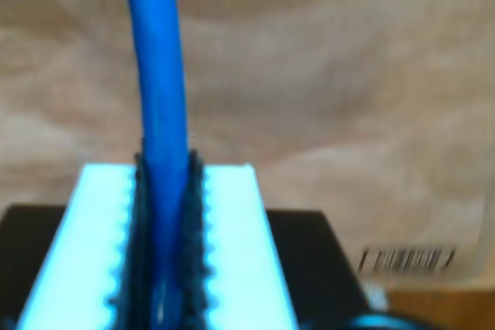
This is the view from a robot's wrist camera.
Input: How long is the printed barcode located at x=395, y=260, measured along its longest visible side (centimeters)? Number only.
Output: 8.6
